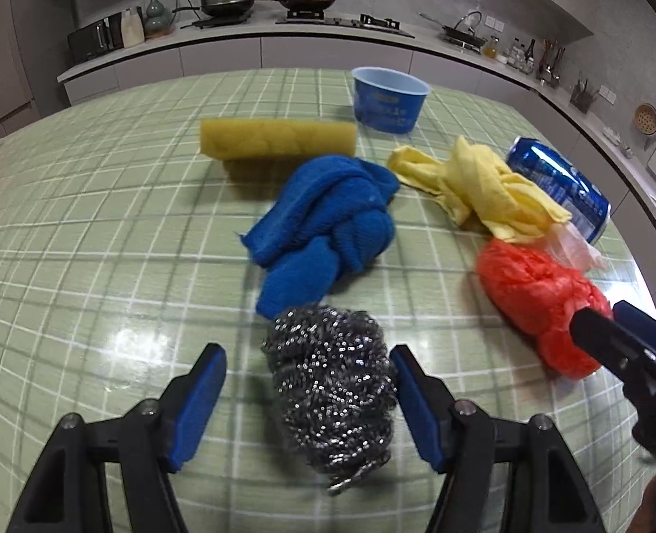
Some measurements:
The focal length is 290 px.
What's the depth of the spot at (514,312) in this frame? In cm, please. 14.0cm
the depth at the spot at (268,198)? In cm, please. 19.6cm
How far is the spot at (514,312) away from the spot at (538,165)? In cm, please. 14.0cm
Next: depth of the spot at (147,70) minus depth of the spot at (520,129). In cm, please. 73.0cm
